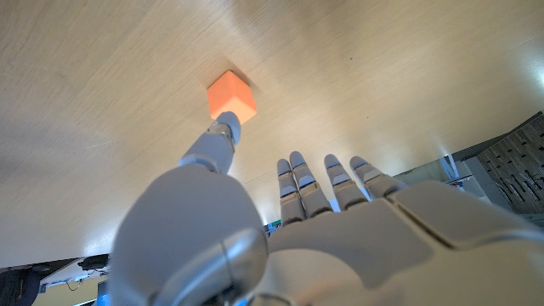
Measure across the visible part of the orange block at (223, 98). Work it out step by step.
Actual span ≈ 5.4 cm
Edge pixels: (207, 100), (252, 95)
Apparent span = √((252 - 207)² + (100 - 95)²) = 45 px
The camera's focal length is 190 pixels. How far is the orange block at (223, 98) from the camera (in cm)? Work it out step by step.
Depth = focal length × actual span / apparent span = 190 × 5.4 / 45 = 22.8 cm
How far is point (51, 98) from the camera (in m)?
0.199
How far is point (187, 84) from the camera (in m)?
0.227
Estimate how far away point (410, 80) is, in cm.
32.9
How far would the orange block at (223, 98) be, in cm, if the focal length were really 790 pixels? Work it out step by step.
Depth = focal length × actual span / apparent span = 790 × 5.4 / 45 = 94.8 cm
